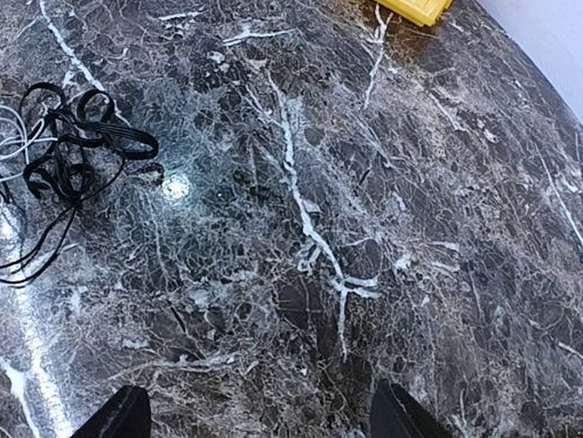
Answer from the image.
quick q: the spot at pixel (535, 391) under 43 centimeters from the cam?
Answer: Yes
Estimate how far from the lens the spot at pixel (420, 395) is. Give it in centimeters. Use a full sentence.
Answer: The camera sees the spot at pixel (420, 395) at a depth of 22.9 centimeters.
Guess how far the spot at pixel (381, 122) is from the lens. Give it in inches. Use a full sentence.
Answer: The estimated depth of the spot at pixel (381, 122) from the camera is 12.2 inches.
